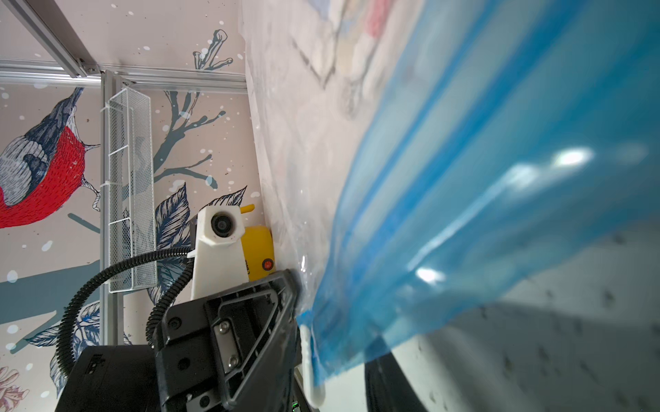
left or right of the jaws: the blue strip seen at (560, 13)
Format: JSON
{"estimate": "right"}

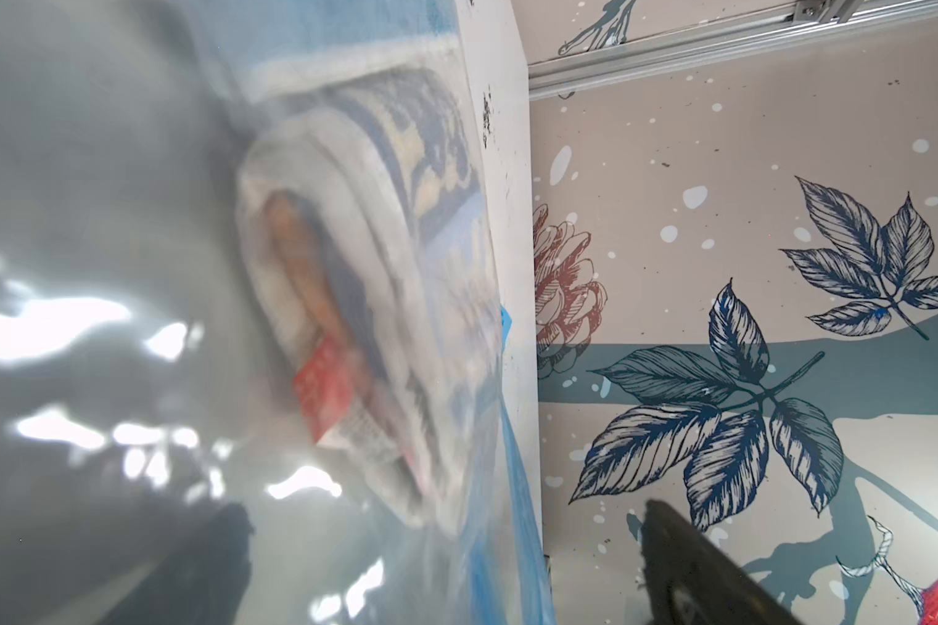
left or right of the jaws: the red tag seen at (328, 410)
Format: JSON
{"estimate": "left"}

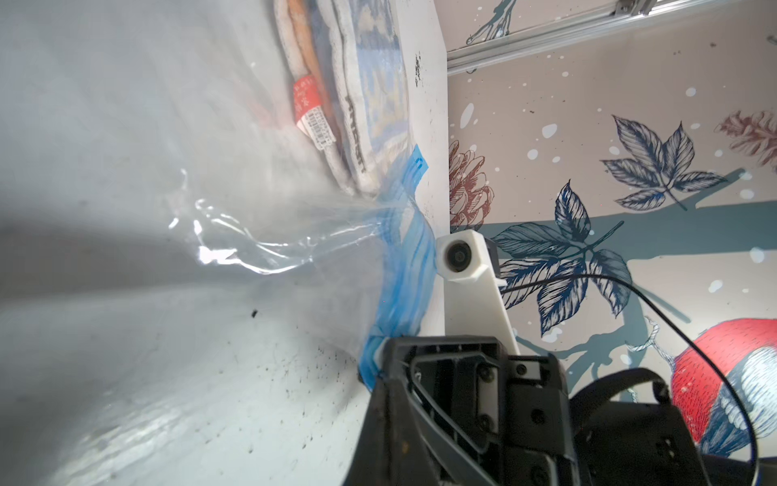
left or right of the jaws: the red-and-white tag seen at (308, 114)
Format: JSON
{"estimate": "left"}

